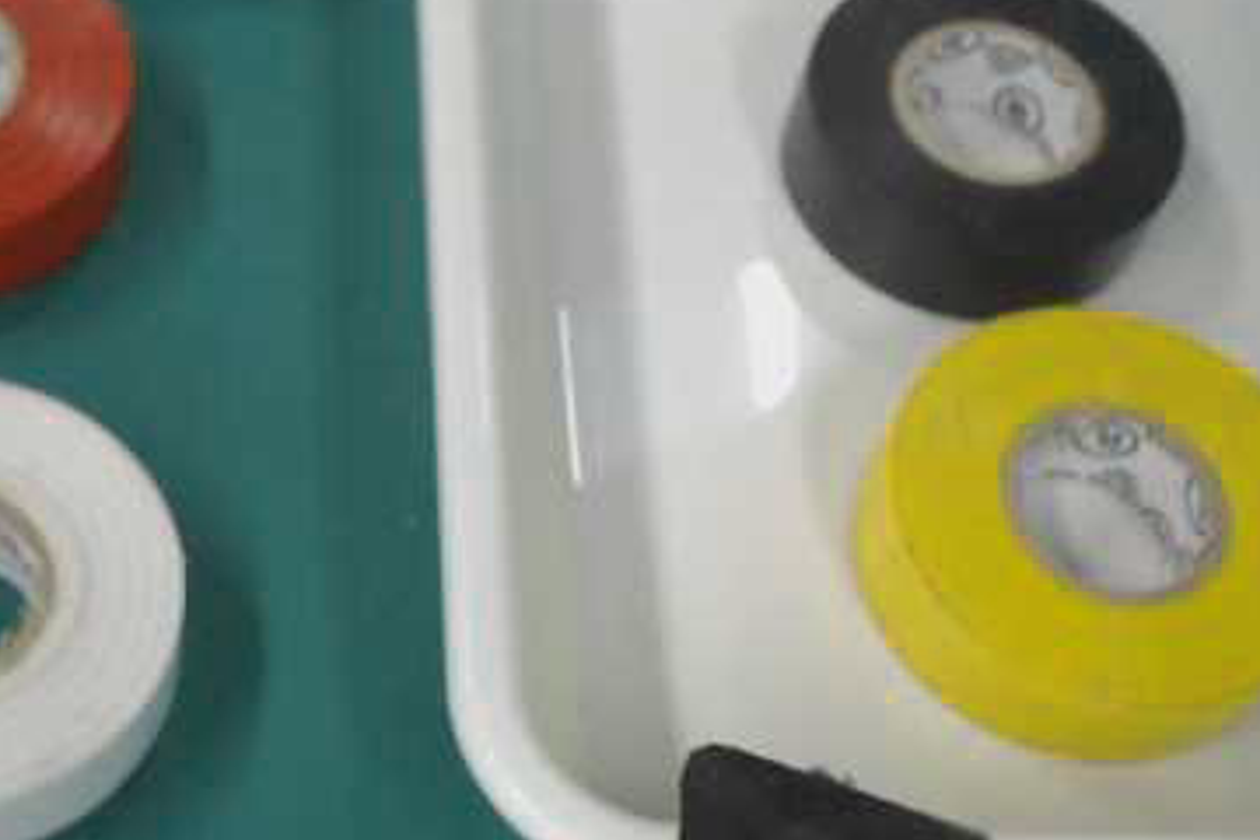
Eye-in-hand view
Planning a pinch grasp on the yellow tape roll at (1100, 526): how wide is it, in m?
Around 0.073 m
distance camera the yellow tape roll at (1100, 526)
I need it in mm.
Around 369 mm
